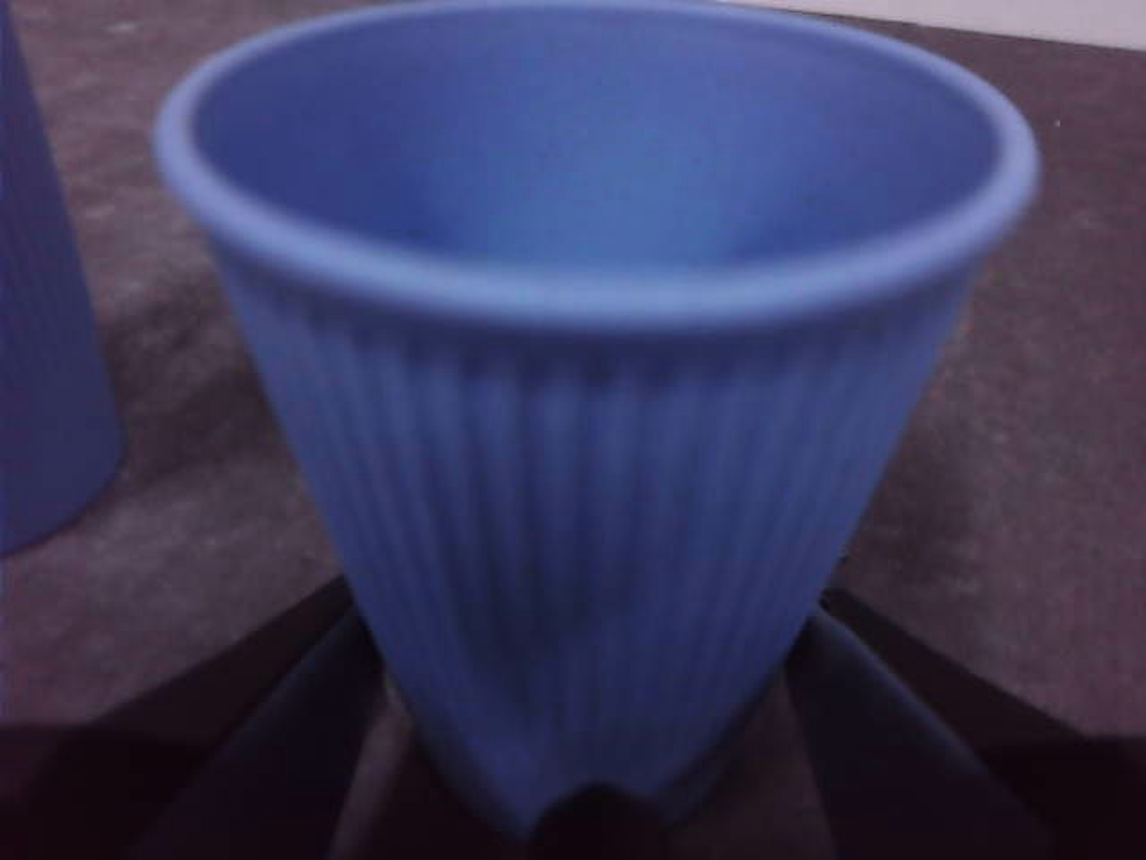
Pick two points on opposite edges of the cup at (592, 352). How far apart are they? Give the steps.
Actual size ≈ 7.1 cm
Edges: (309, 482), (1035, 150)
Apparent size = √((1035 - 309)² + (482 - 150)²) = 798 px
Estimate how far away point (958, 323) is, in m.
0.24
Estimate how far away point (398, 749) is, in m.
0.14
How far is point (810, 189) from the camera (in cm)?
9.7
